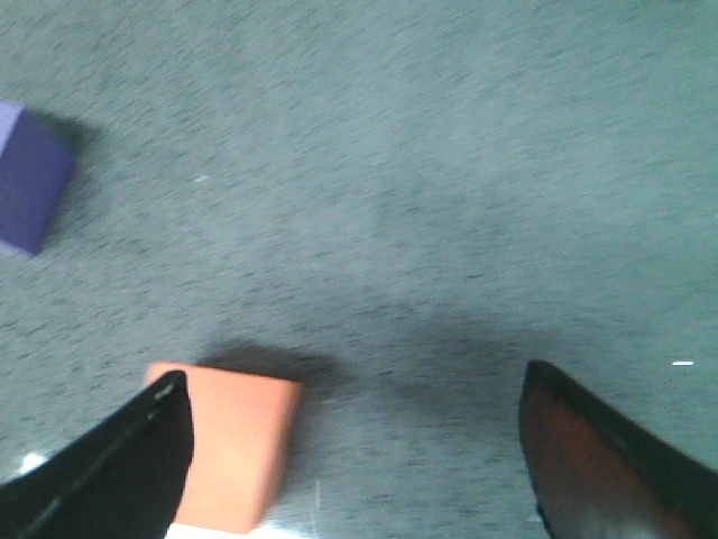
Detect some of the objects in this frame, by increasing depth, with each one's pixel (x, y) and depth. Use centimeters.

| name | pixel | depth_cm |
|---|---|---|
| orange block | [242, 421] | 22.9 |
| purple block | [36, 168] | 27.9 |

